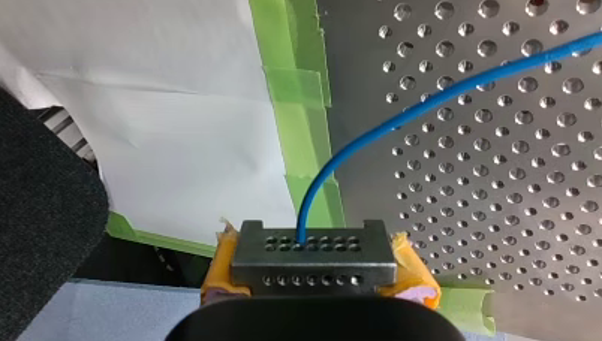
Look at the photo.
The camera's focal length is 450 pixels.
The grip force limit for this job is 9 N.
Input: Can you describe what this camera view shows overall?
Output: A grey gripper with rows of holes reaches in from the bottom, with a blue cable in front of it that runs off to the right. Behind it are a white sheet edged with green tape on the left and a metal plate full of holes on the right. A dark, rough-looking object sits at the left edge.
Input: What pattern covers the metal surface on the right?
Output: Rows of round holes in larger and smaller sizes
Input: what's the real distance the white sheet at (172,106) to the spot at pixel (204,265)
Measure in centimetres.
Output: 64.3
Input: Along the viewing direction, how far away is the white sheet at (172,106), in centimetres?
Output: 36.3
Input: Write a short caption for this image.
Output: Gripper with a blue cable near a perforated metal plate
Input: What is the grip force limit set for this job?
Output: The grip force limit is 9 N.
